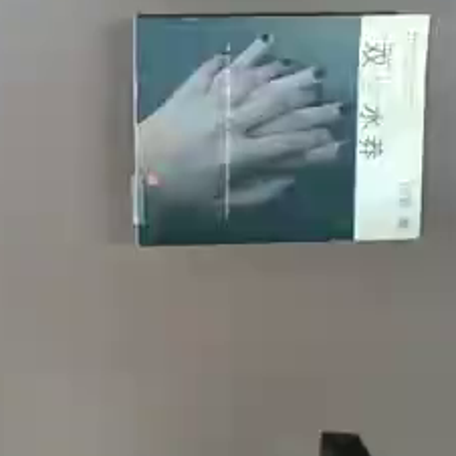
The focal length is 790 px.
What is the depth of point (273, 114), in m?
0.561
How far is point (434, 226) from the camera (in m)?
0.601
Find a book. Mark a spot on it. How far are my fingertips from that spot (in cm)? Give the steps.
Where the fingertips would meet: pixel (95, 444), depth ≈ 15.6 cm
Book: pixel (279, 124), depth ≈ 56.3 cm
Forward = object depth - fingertip depth = 56.3 - 15.6 = 40.7 cm
Right of the fingertips ≈ 11.1 cm
Down from the fingertips ≈ -9.8 cm
Distance = sqrt(forward^2 + right^2 + down^2) = sqrt(40.7^2 + 11.1^2 + (-9.8)^2) = 43.3 cm
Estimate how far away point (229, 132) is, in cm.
56.0
